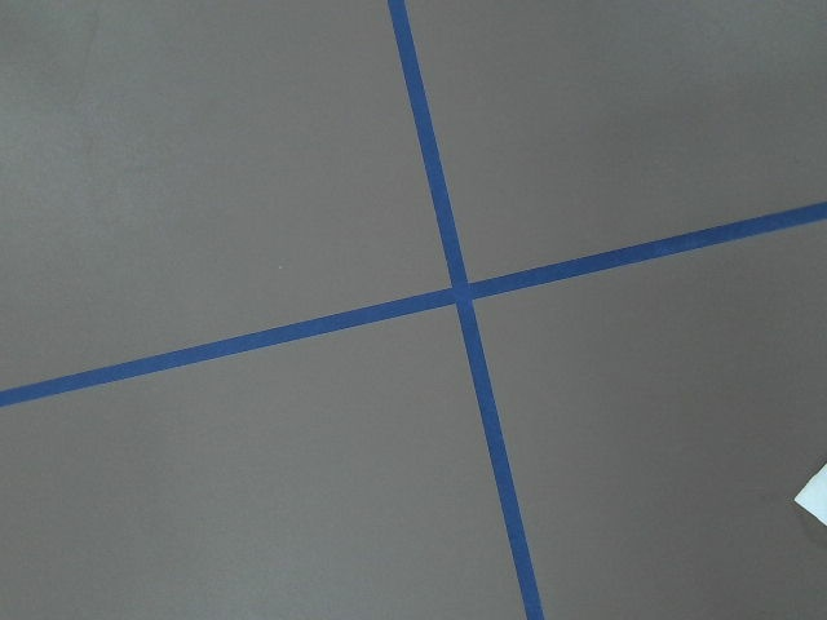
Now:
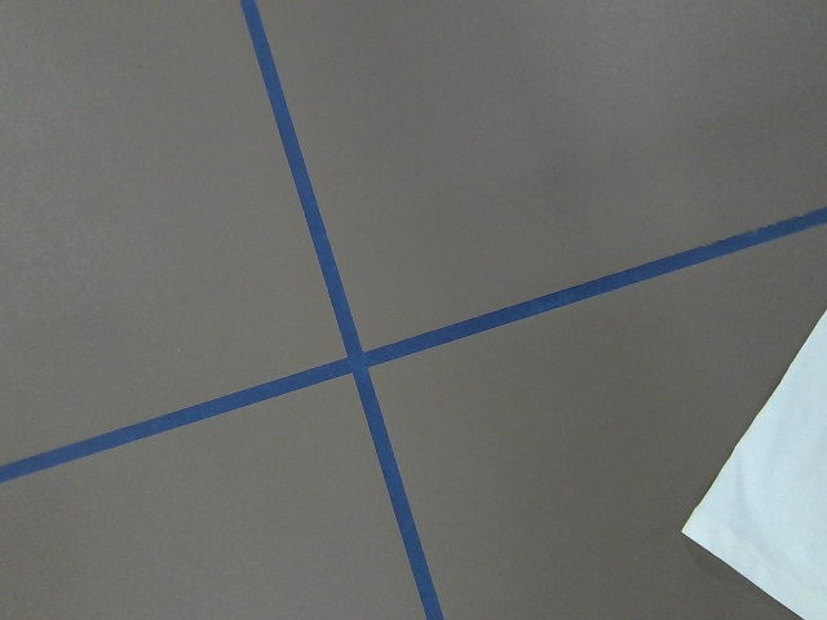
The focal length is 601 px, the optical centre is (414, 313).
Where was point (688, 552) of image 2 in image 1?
[799, 522]
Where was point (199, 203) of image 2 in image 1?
[309, 116]
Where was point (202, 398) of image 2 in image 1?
[301, 317]
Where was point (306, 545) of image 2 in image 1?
[397, 473]
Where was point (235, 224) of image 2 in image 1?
[345, 140]
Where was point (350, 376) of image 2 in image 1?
[453, 307]
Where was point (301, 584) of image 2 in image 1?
[389, 511]
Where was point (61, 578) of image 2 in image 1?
[154, 481]
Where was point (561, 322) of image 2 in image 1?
[685, 267]
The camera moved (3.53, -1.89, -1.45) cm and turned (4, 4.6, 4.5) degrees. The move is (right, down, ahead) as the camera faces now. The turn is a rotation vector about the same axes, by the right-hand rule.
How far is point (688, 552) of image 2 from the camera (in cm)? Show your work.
Match in image 1: (799, 522)
Lens distortion: small
With the camera's turn undone = (799, 522) rotated by (-4, -4.6, -4.5) degrees = (759, 530)
Disparity in x = 759 - 688 = 71 px
Pixels from centre = 759 - 414 = 345 px
Depth = (focal length * move right - pixels from centre * move ahead) / disparity = (601 * 3.53 - 345 * (-1.45)) / 71 = (2121.53 - (-500.25)) / 71 = 2621.78 / 71 = 36.9 cm
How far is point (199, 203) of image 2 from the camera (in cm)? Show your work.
Match in image 1: (309, 116)
Lens distortion: small
With the camera's turn undone = (309, 116) rotated by (-4, -4.6, -4.5) degrees = (247, 169)
Disparity in x = 247 - 199 = 48 px
Pixels from centre = 247 - 414 = -167 px
Depth = (focal length * move right - pixels from centre * move ahead) / disparity = (601 * 3.53 - (-167) * (-1.45)) / 48 = (2121.53 - 242.15) / 48 = 1879.38 / 48 = 39.2 cm
